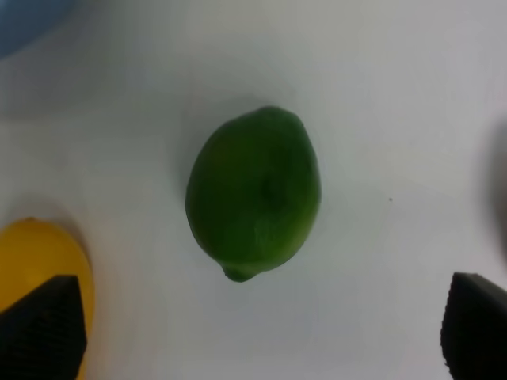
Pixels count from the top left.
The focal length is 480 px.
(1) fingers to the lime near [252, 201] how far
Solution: ~0.088 m
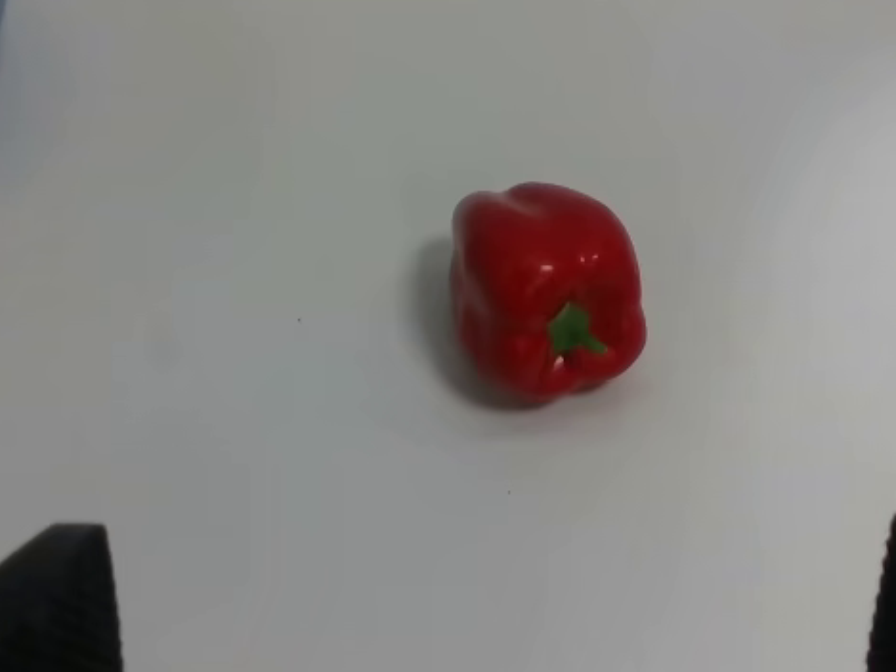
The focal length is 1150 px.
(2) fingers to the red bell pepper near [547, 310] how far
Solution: ~0.318 m
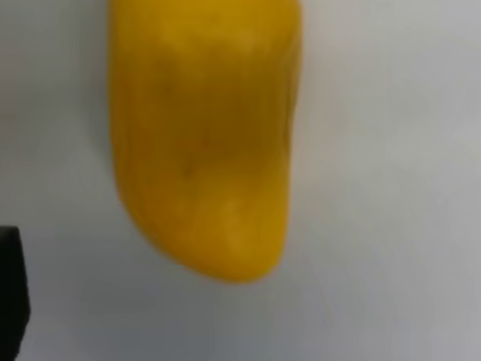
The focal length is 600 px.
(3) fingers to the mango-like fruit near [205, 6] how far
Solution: ~0.081 m
